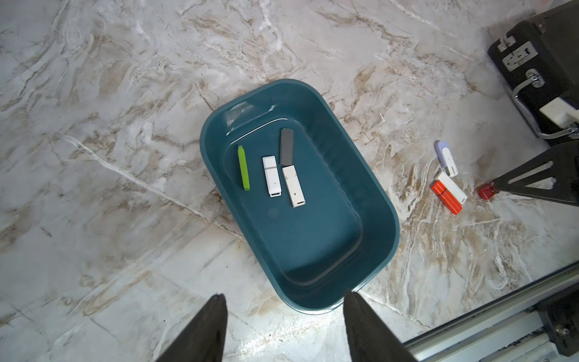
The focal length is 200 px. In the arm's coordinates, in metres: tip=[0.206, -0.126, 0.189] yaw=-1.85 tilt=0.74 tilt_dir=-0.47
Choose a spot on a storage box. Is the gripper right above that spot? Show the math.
Storage box: at (370, 193)
Where the gripper would land: (267, 269)
Error right in the image ≈ 0.132 m
Error up in the image ≈ 0.081 m
Image right, in the arm's axes = (cos(yaw), sin(yaw)) = (cos(-1.85), sin(-1.85)) = (-0.276, -0.961)
Image up, in the arm's axes = (-sin(yaw), cos(yaw)) = (0.961, -0.276)
Move = error right · image right + error up · image up = 0.132 · (-0.276, -0.961) + 0.081 · (0.961, -0.276) = (0.041, -0.149) m
New position = tip + move = (0.206, -0.126) + (0.041, -0.149) = (0.247, -0.275) m
Length of the move = √(0.041² + (-0.149)²) = 0.155 m
Lined up (within 0.02 m)? 0.155 ≥ 0.02, so no
